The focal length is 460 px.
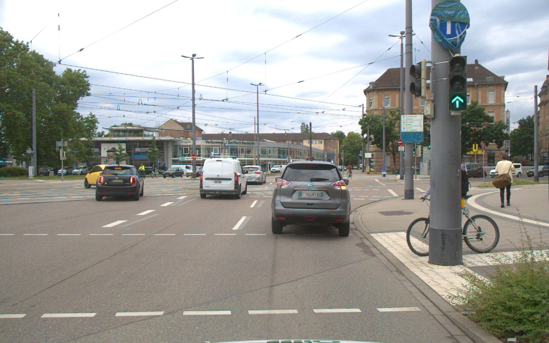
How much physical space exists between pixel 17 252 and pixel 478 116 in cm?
7835

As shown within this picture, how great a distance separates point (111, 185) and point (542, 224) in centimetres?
1493

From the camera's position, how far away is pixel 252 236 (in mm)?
10507

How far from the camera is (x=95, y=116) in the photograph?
7923cm

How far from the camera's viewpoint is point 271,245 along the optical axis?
30.8ft

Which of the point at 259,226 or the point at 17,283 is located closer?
the point at 17,283

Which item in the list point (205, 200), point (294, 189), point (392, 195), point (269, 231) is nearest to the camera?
point (294, 189)

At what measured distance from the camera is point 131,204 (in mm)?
17699

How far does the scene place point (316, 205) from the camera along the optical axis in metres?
9.79

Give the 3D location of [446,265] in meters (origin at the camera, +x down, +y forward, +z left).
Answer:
(1.46, 7.27, -2.63)

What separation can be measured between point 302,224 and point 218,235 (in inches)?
79.6

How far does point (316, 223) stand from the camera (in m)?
9.89

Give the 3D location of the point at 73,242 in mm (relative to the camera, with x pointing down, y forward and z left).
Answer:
(1429, 9330, 4148)

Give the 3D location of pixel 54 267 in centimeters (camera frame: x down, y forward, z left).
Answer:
(142, 697, 339)

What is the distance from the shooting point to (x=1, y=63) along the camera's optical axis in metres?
64.0

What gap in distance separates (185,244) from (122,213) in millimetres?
6671

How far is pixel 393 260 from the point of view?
7.88 m

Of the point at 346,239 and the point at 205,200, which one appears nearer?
the point at 346,239

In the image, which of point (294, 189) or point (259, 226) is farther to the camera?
point (259, 226)

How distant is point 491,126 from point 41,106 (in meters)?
69.7

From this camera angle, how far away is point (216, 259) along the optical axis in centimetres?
774

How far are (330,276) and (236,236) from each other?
4.18 metres

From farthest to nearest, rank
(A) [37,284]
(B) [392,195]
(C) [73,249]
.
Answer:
1. (B) [392,195]
2. (C) [73,249]
3. (A) [37,284]
